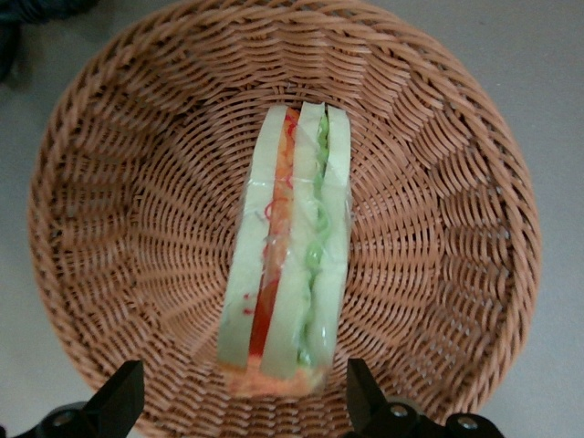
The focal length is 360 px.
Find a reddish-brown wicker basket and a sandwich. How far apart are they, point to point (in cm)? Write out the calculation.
Reddish-brown wicker basket: pixel (109, 210), depth ≈ 22.8 cm
Sandwich: pixel (290, 246), depth ≈ 16.3 cm
Offset across the image ≈ 11.9 cm
Depth offset = 22.8 − 16.3 = 6.5 cm
Total distance = √(offset across the image² + depth offset²) = √(11.9² + 6.5²) = 13.6 cm
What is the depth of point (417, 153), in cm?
21.0
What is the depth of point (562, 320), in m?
0.235
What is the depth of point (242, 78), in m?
0.211
